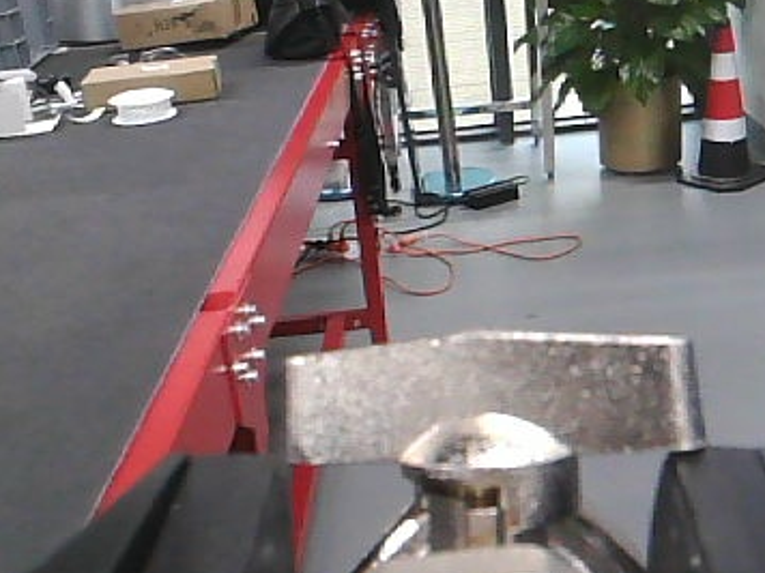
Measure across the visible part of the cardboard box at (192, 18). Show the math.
Real span ~ 30.2 cm
Endpoints: (119, 31), (255, 8)
Span in the image = sqrt((255 - 119)**2 + (31 - 8)**2) = 138 px
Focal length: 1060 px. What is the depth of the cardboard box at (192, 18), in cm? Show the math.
Depth = focal length * real span / span in the image = 1060 * 30.2 / 138 = 232.0 cm
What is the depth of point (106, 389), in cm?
84.7
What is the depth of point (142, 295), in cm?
102.7
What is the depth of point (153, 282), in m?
1.055
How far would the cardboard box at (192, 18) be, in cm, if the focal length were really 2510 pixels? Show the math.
Depth = focal length * real span / span in the image = 2510 * 30.2 / 138 = 549.3 cm
